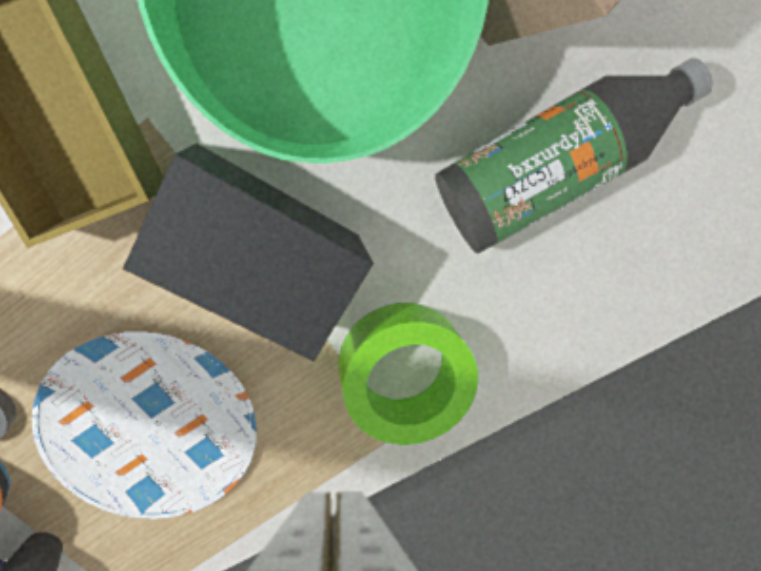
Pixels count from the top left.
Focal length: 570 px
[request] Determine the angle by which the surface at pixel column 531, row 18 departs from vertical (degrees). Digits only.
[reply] 0
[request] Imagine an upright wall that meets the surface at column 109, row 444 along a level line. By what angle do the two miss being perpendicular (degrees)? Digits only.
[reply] 0
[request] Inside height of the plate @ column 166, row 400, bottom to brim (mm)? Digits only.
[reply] 11
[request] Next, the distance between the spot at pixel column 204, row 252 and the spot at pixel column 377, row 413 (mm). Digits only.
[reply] 203
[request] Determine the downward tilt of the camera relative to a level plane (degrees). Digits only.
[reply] 70
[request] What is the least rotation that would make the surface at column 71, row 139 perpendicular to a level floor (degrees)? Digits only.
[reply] 90
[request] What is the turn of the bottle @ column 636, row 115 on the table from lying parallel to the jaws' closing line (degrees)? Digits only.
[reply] 27
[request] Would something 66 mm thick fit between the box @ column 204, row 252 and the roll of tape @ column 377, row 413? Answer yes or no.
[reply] No
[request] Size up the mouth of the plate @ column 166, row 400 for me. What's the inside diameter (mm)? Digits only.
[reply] 181
